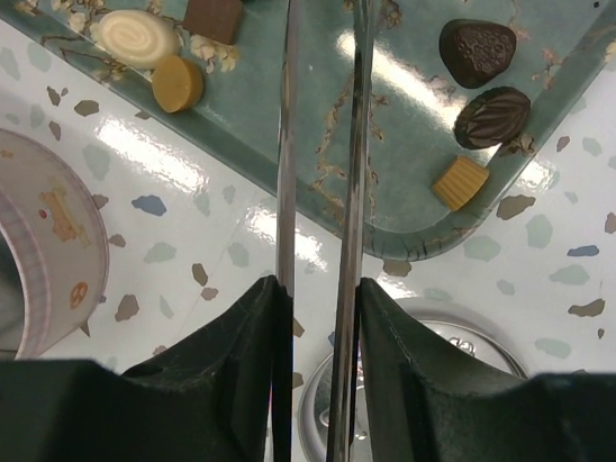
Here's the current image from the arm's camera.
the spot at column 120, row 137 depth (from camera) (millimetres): 243
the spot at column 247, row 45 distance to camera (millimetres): 219
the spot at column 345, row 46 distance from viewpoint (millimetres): 214
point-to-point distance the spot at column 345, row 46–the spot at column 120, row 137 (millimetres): 129
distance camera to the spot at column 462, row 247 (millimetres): 238
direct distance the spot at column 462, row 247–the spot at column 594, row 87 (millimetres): 101
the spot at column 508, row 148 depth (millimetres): 213
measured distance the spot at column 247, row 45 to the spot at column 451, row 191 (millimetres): 123
